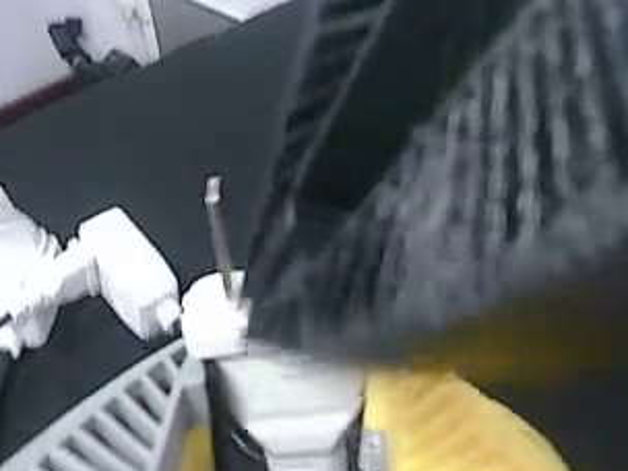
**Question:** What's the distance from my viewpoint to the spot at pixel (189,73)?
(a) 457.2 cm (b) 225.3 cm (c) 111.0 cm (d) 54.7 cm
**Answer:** (d) 54.7 cm

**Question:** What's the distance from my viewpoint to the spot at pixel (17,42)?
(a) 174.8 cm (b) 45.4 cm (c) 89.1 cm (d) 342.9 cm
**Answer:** (a) 174.8 cm

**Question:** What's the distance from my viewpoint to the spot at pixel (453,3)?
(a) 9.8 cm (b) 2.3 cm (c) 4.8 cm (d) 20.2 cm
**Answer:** (a) 9.8 cm

